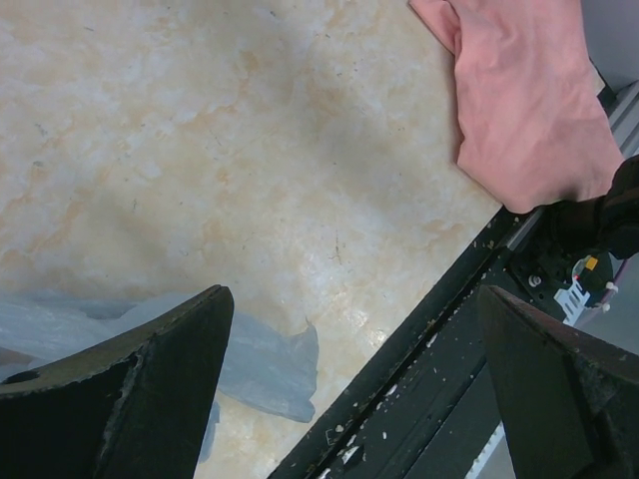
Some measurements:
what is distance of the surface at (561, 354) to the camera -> 0.085m
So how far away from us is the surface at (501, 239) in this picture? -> 0.472m
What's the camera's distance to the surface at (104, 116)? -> 0.347m
